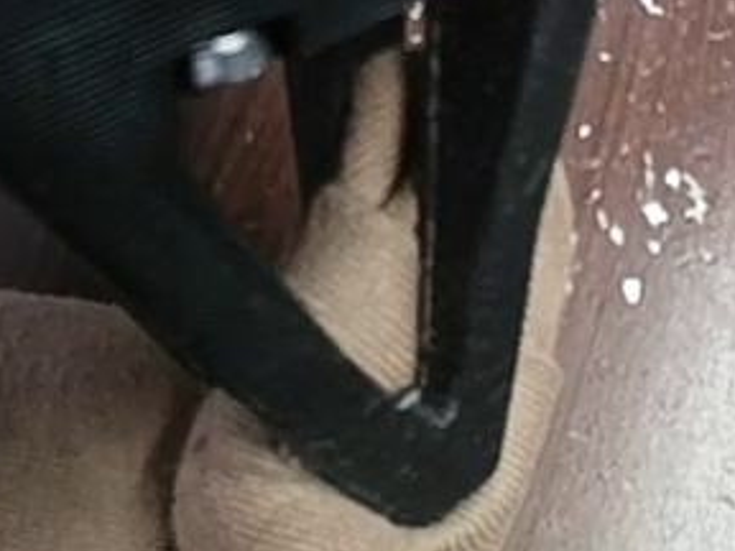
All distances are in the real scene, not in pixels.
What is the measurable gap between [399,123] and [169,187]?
47 millimetres

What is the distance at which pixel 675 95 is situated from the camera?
0.492ft

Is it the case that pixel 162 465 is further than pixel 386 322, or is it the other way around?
pixel 162 465

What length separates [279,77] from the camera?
150mm

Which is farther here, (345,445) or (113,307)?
(113,307)

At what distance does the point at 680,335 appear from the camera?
0.133m

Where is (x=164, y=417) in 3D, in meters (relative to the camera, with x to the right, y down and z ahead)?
(-0.030, 0.021, 0.123)

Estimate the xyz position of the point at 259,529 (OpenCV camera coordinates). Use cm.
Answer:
(-1.1, 2.7, 8.7)

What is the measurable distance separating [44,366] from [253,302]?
0.236 ft

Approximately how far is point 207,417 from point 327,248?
23 millimetres

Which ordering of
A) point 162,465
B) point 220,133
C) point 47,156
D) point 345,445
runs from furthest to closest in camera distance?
point 220,133, point 162,465, point 345,445, point 47,156

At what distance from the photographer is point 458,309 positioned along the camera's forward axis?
0.086 meters

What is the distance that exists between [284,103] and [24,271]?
0.054 meters

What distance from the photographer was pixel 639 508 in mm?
123

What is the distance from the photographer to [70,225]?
0.175ft

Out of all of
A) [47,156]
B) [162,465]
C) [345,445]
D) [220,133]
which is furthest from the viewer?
[220,133]

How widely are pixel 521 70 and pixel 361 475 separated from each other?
0.043 meters

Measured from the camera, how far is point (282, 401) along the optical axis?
7.5 cm

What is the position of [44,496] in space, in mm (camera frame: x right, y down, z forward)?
(-47, 33, 118)

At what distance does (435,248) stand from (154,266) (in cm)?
3.4

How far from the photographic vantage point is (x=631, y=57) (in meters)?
0.153

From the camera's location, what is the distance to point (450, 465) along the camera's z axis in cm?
9.4

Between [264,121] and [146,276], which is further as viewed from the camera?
[264,121]
